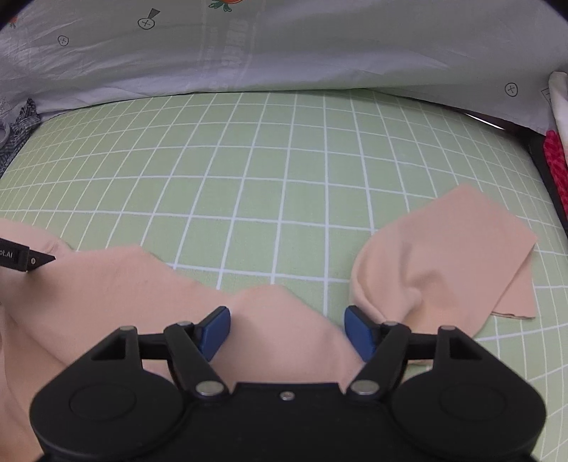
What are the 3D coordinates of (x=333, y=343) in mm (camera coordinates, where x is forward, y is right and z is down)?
(157, 27, 61)

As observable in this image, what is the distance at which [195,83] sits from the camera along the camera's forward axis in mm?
326

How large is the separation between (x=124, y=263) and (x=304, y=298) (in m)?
0.147

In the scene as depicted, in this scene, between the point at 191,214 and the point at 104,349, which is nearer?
the point at 104,349

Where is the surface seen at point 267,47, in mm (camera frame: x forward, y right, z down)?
(287, -32, -275)

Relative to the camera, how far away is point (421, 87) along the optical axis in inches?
12.23

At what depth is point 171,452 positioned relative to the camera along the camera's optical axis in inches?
1.35

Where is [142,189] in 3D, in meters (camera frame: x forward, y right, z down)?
(0.232, -0.150, -0.057)

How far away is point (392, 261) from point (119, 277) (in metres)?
0.213

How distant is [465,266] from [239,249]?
0.197 m

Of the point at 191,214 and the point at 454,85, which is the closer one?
the point at 191,214

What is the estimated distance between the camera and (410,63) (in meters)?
0.263

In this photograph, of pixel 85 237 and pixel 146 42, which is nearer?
pixel 85 237

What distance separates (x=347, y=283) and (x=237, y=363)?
9.6 cm

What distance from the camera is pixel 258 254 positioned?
0.656 feet

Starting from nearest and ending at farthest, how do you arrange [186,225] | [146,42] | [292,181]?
[186,225]
[292,181]
[146,42]

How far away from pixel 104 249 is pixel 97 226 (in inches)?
1.61

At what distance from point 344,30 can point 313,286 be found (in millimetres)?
312

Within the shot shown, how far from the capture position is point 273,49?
0.289 metres

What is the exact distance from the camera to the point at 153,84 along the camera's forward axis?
32.8 cm

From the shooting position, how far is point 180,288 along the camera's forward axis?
177 mm

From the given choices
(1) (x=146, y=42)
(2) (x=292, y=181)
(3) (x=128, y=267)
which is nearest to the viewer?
(3) (x=128, y=267)

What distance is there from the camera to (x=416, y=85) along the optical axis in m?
0.308
